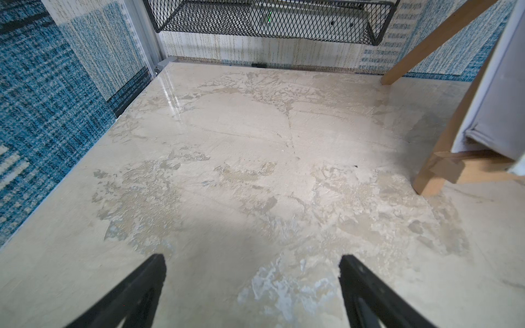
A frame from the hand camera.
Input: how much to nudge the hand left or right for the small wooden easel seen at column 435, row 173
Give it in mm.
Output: Right by 169 mm
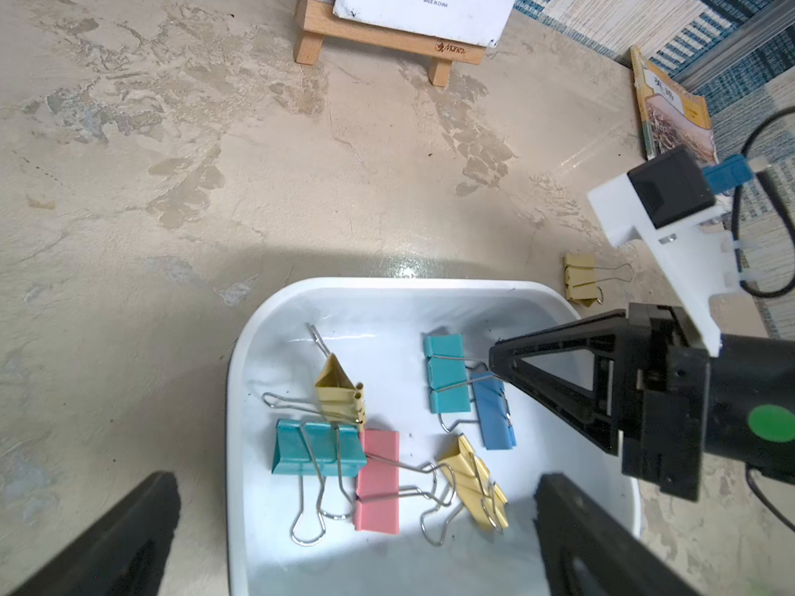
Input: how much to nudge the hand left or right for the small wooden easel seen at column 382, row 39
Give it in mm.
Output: Right by 19 mm
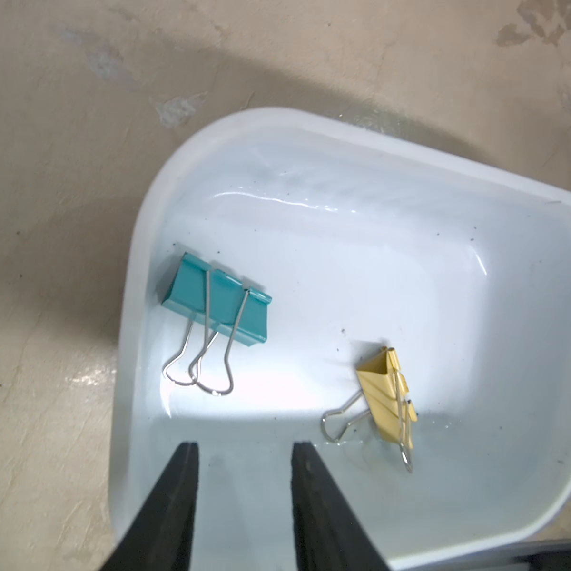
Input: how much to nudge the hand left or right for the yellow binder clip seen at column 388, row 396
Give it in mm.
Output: Right by 84 mm
